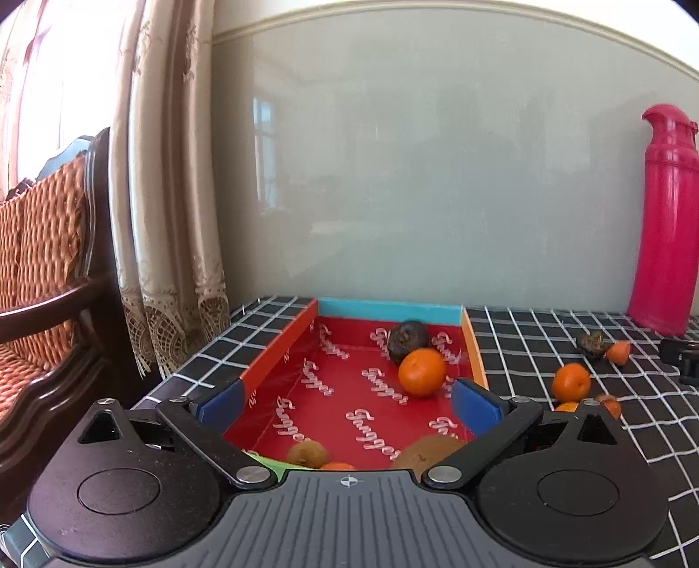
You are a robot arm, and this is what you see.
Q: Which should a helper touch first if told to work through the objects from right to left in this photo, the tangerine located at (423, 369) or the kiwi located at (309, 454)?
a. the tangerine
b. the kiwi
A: a.
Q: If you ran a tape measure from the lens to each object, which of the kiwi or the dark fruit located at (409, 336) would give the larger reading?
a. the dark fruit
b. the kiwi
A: a.
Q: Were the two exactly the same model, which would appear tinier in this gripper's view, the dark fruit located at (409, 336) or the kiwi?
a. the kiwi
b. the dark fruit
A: b.
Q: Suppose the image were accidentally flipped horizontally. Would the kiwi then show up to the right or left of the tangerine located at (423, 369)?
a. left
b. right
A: b.
